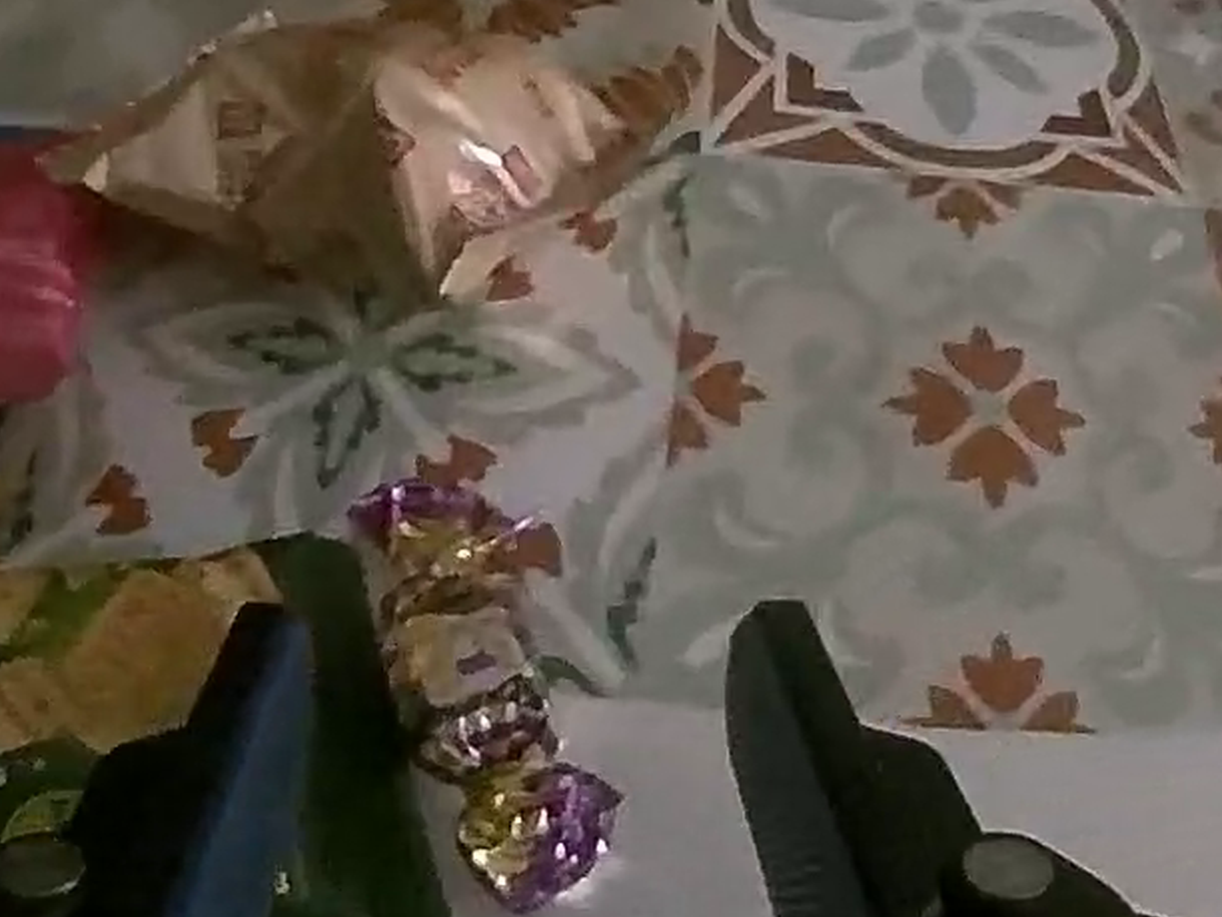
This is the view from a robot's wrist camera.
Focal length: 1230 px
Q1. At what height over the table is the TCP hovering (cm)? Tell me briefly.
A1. The tips are 2.0 centimeters up.

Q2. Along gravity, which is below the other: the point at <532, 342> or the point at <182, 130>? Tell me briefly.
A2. It's the point at <532, 342>.

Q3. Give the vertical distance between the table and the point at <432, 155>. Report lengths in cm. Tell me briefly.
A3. Its height is 3.3 centimeters.

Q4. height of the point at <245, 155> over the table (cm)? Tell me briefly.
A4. Its height is 2.6 centimeters.

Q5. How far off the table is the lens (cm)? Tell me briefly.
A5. The camera is at 14.1 centimeters.

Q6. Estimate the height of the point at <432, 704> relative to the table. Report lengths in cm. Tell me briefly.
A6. Its height is 1.8 centimeters.

